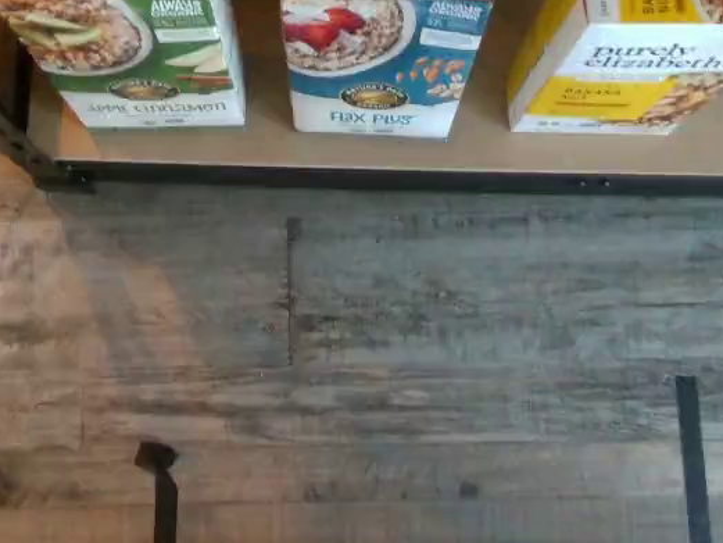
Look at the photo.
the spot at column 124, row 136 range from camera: 0.677 m.
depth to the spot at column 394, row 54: 0.552 m.
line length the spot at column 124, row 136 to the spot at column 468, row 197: 0.300 m.
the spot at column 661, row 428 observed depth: 0.729 m.
